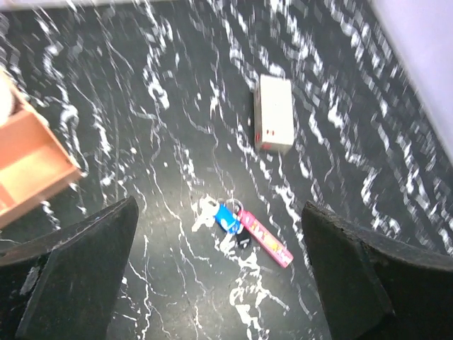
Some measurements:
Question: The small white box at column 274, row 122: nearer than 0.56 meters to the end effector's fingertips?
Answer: Yes

